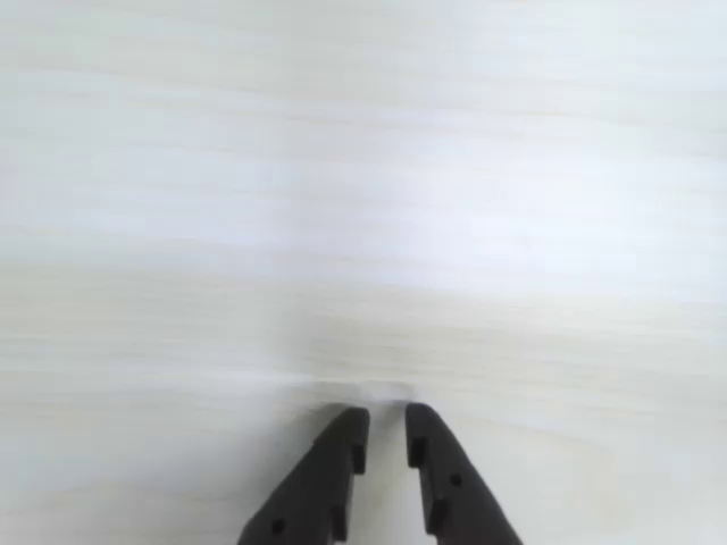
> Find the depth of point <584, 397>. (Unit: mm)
127 mm
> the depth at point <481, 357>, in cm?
12.6 cm
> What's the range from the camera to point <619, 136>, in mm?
125 mm
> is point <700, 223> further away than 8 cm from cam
Yes
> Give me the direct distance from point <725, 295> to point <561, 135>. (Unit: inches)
3.0 in
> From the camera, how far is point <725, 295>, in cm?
12.8 cm
